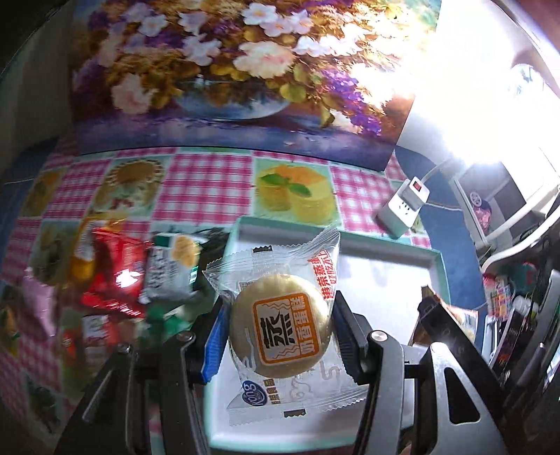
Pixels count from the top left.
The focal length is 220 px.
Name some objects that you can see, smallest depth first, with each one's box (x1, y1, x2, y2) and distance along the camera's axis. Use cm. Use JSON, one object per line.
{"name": "red snack packet", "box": [82, 228, 151, 317], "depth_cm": 15.4}
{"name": "white tray", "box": [204, 217, 449, 453], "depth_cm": 25.0}
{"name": "white power strip", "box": [377, 177, 429, 238], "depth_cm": 27.3}

